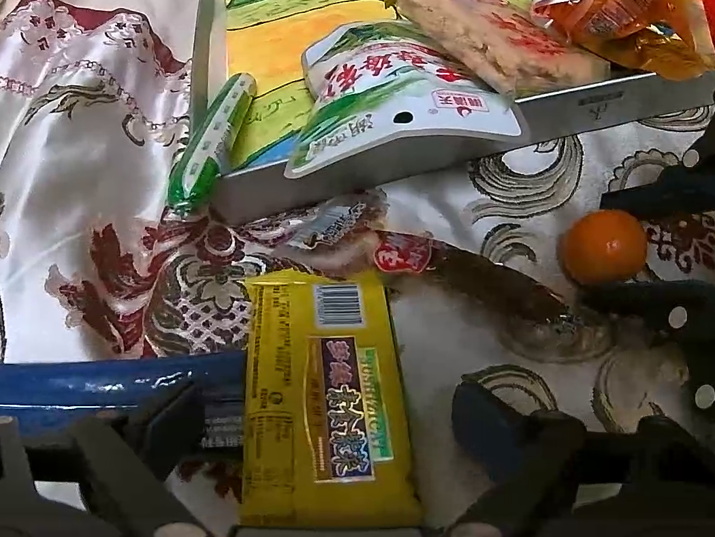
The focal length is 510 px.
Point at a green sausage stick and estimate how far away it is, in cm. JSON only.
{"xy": [210, 144], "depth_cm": 20.0}
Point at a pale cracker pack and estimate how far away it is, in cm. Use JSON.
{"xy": [488, 32], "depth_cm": 19.5}
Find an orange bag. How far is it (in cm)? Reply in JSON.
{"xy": [659, 5], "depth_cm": 17.2}
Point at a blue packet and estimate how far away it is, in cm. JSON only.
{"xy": [66, 393], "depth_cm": 15.3}
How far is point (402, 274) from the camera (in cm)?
19.3
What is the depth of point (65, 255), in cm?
19.7
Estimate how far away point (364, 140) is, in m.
0.178
